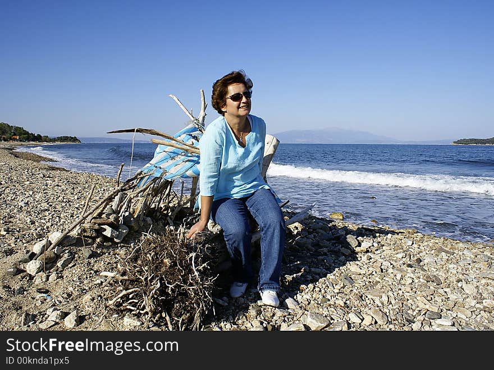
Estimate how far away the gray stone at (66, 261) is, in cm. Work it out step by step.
Endpoints: (57, 267), (73, 256)
Physical size ≈ 19.4 cm
Apparent size = √((73 - 57)² + (267 - 256)²) = 19 px
Focal length ≈ 350 px
Depth = focal length · physical size / apparent size = 350 · 19.4 / 19 = 357.4 cm
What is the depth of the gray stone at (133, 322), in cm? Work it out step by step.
Endpoints: (123, 320), (141, 323)
Physical size ≈ 14.9 cm
Apparent size = √((141 - 123)² + (323 - 320)²) = 18 px
Depth = focal length · physical size / apparent size = 350 · 14.9 / 18 = 289.7 cm
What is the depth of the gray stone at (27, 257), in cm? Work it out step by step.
Endpoints: (19, 262), (34, 253)
Physical size ≈ 18.9 cm
Apparent size = √((34 - 19)² + (262 - 253)²) = 17 px
Depth = focal length · physical size / apparent size = 350 · 18.9 / 17 = 389.1 cm
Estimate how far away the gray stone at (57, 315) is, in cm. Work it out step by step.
Endpoints: (48, 316), (64, 316)
Physical size ≈ 13.1 cm
Apparent size = 64 - 48 = 16 px
Depth = focal length · physical size / apparent size = 350 · 13.1 / 16 = 286.6 cm
